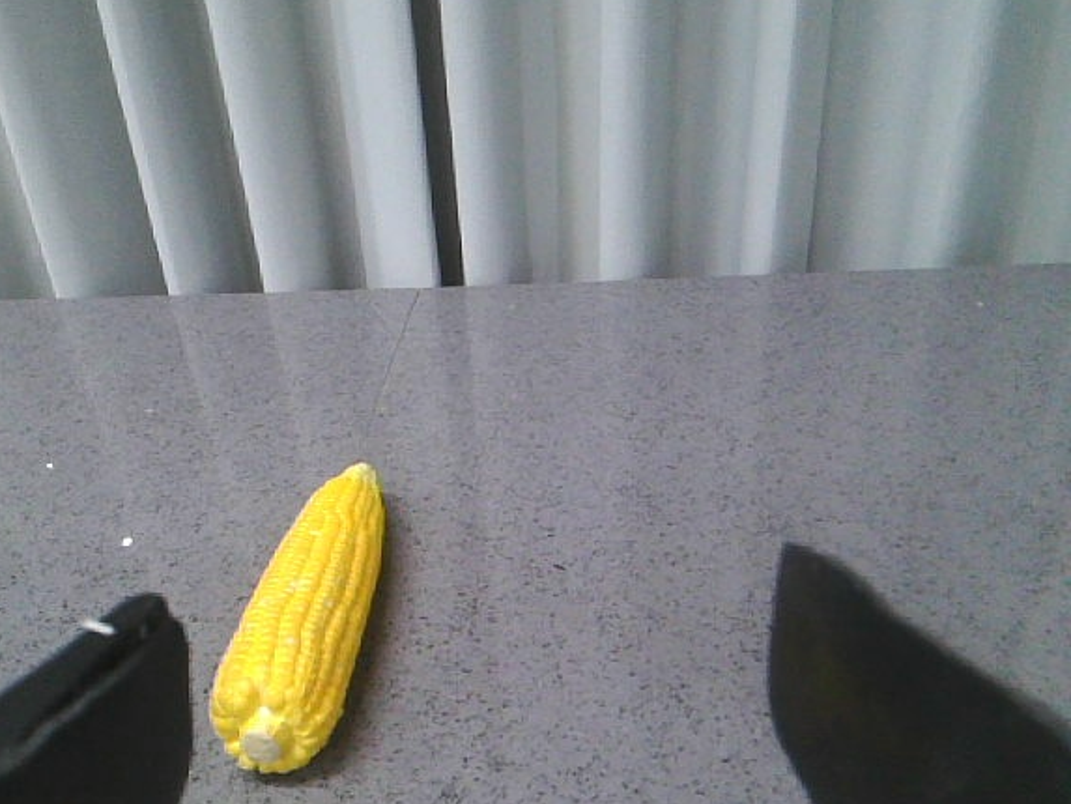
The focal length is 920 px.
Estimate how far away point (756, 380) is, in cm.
59.5
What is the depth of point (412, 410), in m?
0.597
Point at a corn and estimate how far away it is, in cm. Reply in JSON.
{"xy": [288, 664], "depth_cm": 34.3}
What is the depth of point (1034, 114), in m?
0.683
